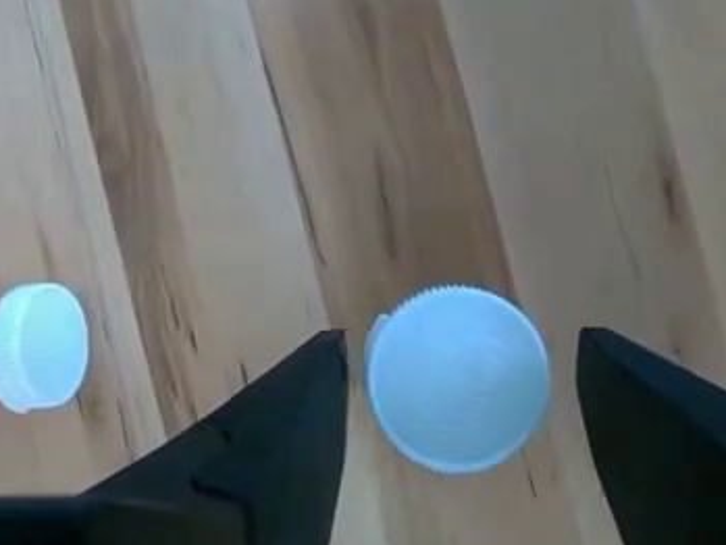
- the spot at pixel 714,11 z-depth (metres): 0.147
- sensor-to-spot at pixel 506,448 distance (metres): 0.094
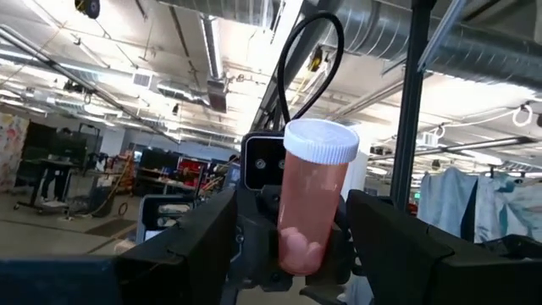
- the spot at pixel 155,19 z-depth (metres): 3.496
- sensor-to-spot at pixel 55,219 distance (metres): 4.374
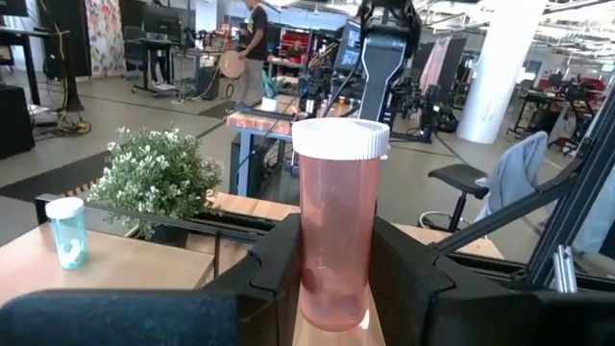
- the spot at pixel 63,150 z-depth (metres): 2.944
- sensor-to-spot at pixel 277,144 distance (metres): 2.628
